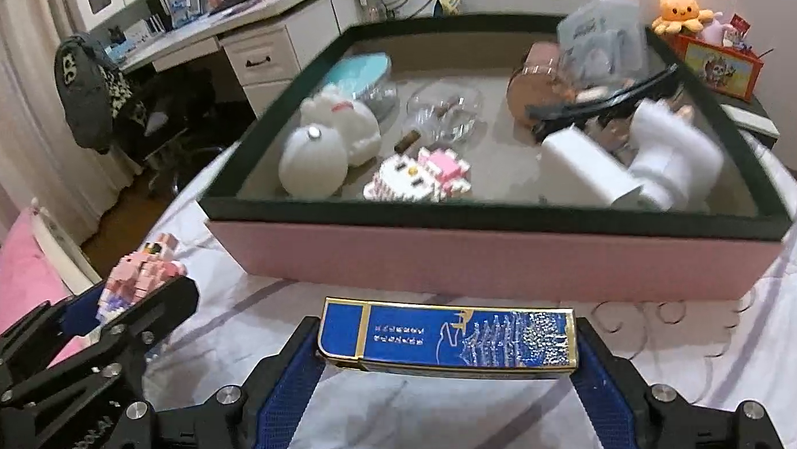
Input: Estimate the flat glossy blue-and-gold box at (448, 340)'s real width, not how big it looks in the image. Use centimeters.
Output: 2.1 centimeters, roughly.
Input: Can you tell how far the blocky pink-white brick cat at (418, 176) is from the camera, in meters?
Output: Approximately 0.177 meters.
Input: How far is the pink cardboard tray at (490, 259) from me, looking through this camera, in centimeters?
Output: Roughly 14.0 centimeters from the viewpoint.
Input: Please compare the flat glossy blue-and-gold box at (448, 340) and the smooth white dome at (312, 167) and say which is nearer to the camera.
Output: Pretty sure it's the flat glossy blue-and-gold box.
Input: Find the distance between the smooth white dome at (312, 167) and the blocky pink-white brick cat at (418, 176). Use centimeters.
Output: I get 6.1 centimeters.
